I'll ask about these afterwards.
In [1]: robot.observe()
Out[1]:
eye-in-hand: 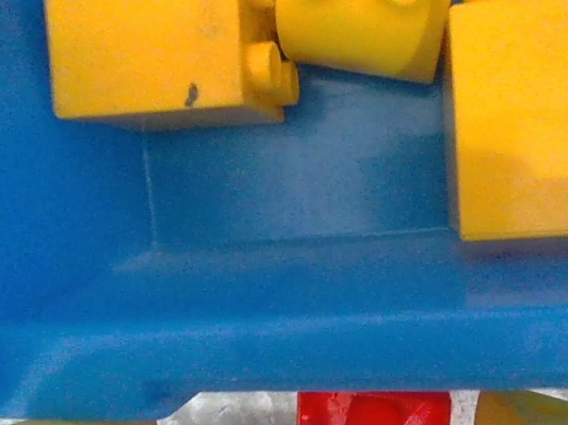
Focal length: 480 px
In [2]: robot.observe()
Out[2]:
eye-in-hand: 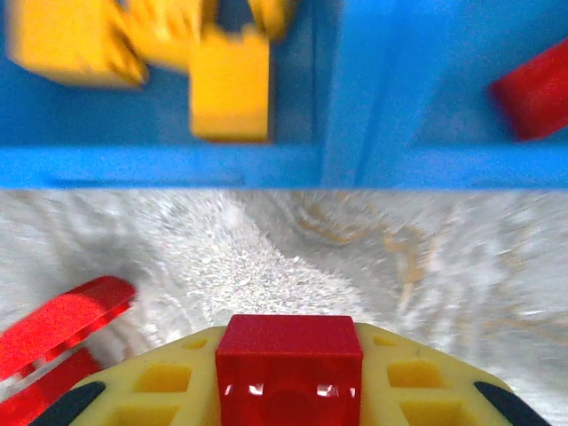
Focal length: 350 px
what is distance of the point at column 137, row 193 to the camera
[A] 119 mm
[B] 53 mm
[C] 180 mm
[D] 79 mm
[C]
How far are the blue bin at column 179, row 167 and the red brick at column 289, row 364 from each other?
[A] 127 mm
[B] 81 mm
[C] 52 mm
[B]
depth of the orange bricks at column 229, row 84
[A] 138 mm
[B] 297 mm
[A]
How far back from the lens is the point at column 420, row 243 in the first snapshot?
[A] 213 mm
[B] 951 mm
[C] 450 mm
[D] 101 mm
[D]
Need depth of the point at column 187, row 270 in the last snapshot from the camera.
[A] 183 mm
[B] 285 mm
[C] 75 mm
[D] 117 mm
[A]
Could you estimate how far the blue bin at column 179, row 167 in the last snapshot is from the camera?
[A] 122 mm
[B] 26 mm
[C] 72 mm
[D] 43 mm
[A]
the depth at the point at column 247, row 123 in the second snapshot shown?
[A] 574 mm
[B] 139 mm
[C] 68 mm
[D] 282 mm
[B]
